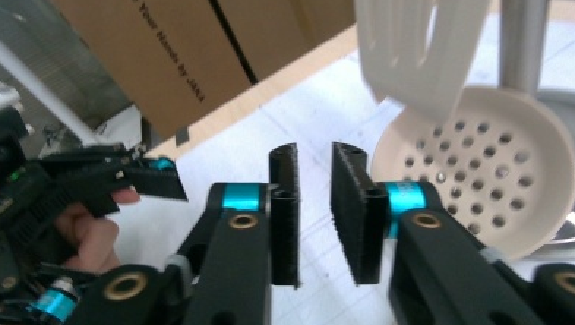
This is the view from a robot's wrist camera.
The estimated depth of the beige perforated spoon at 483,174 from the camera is one hundred eighty-one millimetres.
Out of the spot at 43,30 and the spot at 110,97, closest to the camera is the spot at 43,30.
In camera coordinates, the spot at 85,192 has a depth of two hundred seven millimetres.
